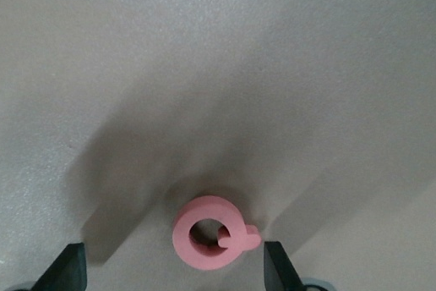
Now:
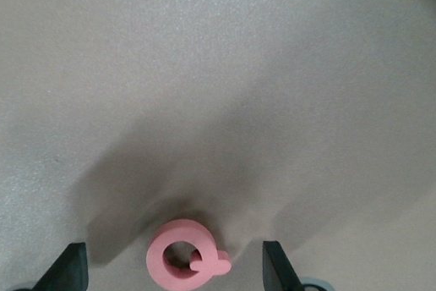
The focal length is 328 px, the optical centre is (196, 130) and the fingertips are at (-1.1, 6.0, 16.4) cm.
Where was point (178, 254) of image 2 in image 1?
[205, 231]
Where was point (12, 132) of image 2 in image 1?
[21, 121]
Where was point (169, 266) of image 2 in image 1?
[197, 245]
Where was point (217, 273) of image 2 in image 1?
[247, 248]
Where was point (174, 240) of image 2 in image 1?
[199, 219]
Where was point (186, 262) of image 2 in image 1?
[214, 239]
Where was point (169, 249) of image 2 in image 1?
[195, 228]
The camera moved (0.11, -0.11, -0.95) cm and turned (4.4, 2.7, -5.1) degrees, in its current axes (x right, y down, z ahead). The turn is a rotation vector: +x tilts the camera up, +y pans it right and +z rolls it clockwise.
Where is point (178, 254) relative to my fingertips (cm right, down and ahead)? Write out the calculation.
Match in image 1: (205, 231)
Lens distortion: small
Corrected for the turn = (205, 231) rotated by (-4.4, -2.7, 5.1) degrees = (179, 259)
Parallax in y = 259 - 254 = 5 px, too small to triangulate
Depth by eye ≈ 15.7 cm
Right of the camera = (x - centre x) * depth / focal length = (178 - 196) * 15.7 / 328 = -0.9 cm
Down from the camera = (y - centre y) * depth / focal length = (254 - 130) * 15.7 / 328 = 5.9 cm
Offset = (right, down, depth) - fingertips = (-0.9, 5.9, 15.7) - (-1.1, 6.0, 16.4) = (0.2, -0.1, -0.7) cm
Between the fingers? yes
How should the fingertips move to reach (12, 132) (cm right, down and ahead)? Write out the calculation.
Match in image 1: (21, 121)
Lens distortion: small
Corrected for the turn = (21, 121) rotated by (-4.4, -2.7, 5.1) degrees = (1, 130)
Parallax in x = 1 - 12 = -11 px
Pixels from centre = 1 - 196 = -195 px
Depth = (focal length * move right - pixels from centre * move ahead) / parallax = (328 * 0.11 - (-195) * (-0.95)) / (-11) = (36.08 - 185.25) / (-11) = -149.17 / (-11) = 13.6 cm
Right of the camera = (x - centre x) * depth / focal length = (12 - 196) * 13.6 / 328 = -7.6 cm
Down from the camera = (y - centre y) * depth / focal length = (132 - 130) * 13.6 / 328 = 0.1 cm
Offset = (right, down, depth) - fingertips = (-7.6, 0.1, 13.6) - (-1.1, 6.0, 16.4) = (-6.5, -5.9, -2.8) cm
Between the fingers? no
